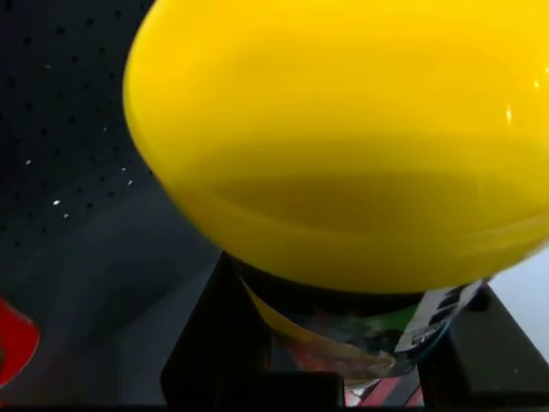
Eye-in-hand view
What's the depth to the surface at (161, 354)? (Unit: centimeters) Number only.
30.4
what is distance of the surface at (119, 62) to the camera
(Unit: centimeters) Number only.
36.9
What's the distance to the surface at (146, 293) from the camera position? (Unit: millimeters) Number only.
345
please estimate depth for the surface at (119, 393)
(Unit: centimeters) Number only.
28.6
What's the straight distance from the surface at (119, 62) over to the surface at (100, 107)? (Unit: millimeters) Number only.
47
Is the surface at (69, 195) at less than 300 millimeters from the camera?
no
